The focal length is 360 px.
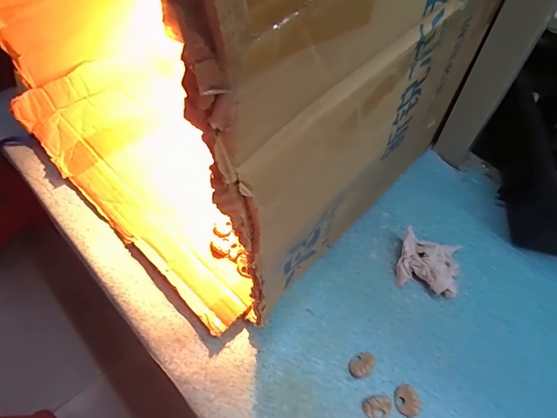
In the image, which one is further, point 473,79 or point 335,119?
point 473,79

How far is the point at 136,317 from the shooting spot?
0.354m

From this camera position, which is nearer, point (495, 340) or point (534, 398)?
point (534, 398)

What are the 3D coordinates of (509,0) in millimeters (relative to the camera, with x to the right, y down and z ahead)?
(207, -186, 310)

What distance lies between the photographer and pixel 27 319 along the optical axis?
5.021 feet

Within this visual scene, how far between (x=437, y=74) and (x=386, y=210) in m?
0.165

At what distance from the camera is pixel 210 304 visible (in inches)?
13.75

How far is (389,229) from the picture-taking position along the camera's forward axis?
1.329 feet

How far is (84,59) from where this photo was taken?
1.543 feet

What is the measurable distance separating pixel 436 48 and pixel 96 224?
378 millimetres

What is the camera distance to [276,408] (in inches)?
12.05

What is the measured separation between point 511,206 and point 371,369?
24.6cm

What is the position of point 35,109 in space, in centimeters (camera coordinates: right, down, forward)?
(-29.5, -12.1, 46.0)

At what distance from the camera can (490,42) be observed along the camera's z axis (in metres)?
0.343

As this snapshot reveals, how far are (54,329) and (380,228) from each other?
1.700 meters

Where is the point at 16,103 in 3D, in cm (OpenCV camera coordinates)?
(-30.4, -12.3, 44.2)

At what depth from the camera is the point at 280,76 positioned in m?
0.151

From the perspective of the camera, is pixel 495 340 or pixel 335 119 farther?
pixel 495 340

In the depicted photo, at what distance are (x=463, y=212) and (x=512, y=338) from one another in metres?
0.142

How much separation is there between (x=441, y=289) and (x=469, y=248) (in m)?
0.076

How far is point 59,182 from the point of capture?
0.449 m

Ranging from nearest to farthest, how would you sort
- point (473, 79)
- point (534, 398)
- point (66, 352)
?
1. point (534, 398)
2. point (473, 79)
3. point (66, 352)

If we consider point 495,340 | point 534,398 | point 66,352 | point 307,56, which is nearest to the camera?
point 307,56
